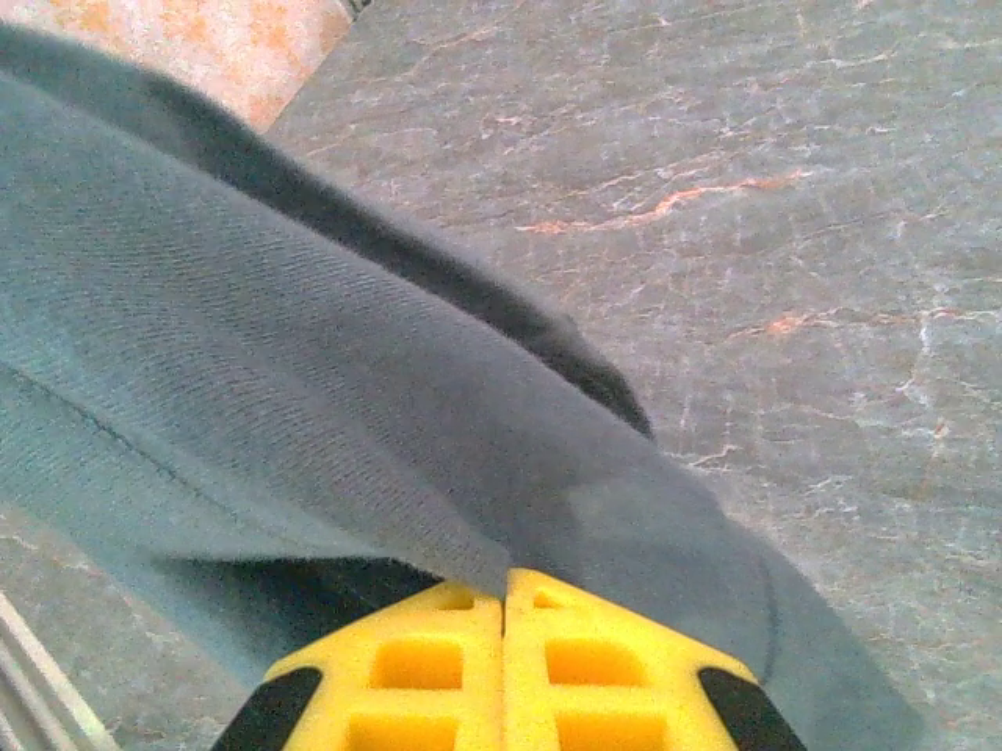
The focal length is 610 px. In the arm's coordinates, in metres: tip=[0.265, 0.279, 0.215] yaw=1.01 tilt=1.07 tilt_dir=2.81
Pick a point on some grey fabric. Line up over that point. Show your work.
Grey fabric: pixel (259, 371)
Where the gripper would land: (509, 600)
Gap right in the picture: about -0.019 m
Gap up in the picture: about 0.022 m
Picture right, in the arm's axes = (cos(yaw), sin(yaw)) = (cos(1.01), sin(1.01)) = (0.532, 0.847)
Picture up, in the arm's axes = (-sin(yaw), cos(yaw)) = (-0.847, 0.532)
Move = gap right * picture right + gap up * picture up = -0.019 * (0.532, 0.847) + 0.022 * (-0.847, 0.532) = (-0.029, -0.004) m
Target = tip + move = (0.265, 0.279) + (-0.029, -0.004) = (0.236, 0.275) m
Length of the move = sqrt((-0.029)^2 + (-0.004)^2) = 0.029 m
Lined up before moving (within 0.02 m)? 0.029 >= 0.02, so no
